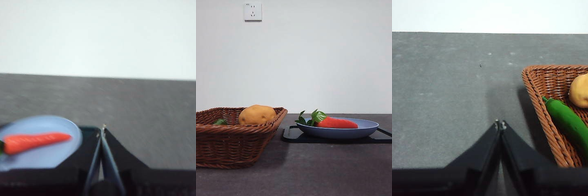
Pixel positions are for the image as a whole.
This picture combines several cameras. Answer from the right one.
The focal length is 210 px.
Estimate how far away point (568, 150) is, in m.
0.28
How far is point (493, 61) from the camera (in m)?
0.55
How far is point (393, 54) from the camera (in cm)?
54.9
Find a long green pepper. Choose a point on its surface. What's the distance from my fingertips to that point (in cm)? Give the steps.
Where the fingertips would meet: at (500, 127), depth ≈ 13.3 cm
Long green pepper: at (573, 128), depth ≈ 27.6 cm
Ahead = object depth - fingertip depth = 27.6 - 13.3 = 14.3 cm
Right of the fingertips ≈ 9.6 cm
Down from the fingertips ≈ 3.1 cm
Distance = √(ahead² + right² + down²) = √(14.3² + 9.6² + 3.1²) = 17.5 cm
